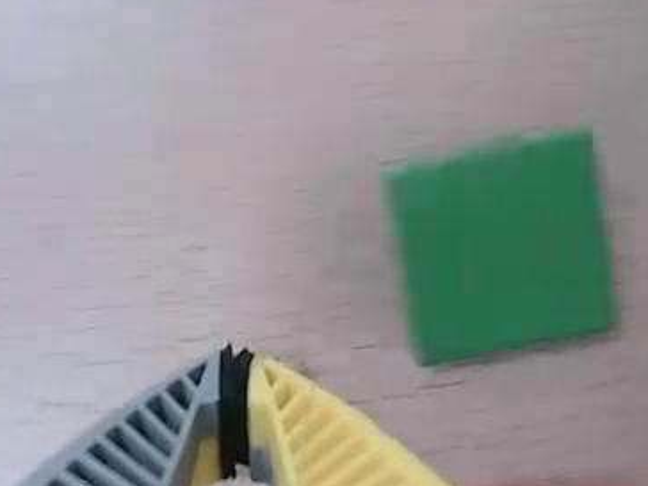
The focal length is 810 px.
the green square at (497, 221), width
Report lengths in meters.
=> 0.032 m or so.
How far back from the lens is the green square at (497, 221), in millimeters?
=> The depth is 129 mm.
